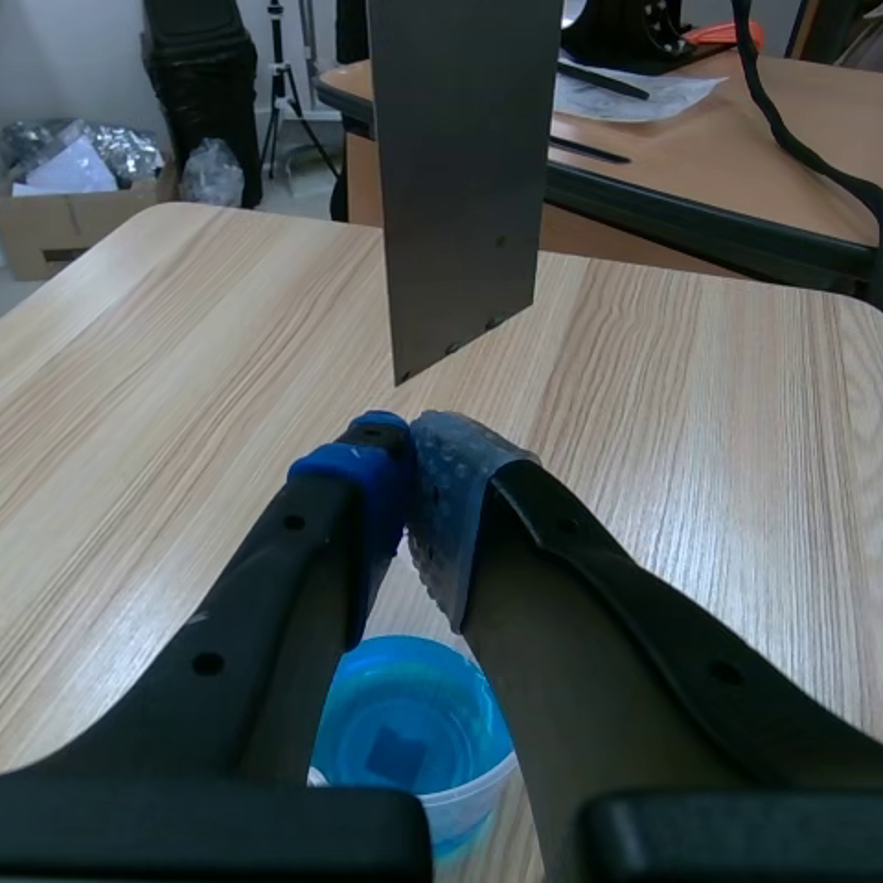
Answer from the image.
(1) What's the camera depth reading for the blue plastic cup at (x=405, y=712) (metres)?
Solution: 0.293 m
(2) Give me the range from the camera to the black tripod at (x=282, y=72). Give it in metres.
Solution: 2.205 m
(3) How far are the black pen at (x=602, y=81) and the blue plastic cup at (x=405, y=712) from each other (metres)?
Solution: 0.779 m
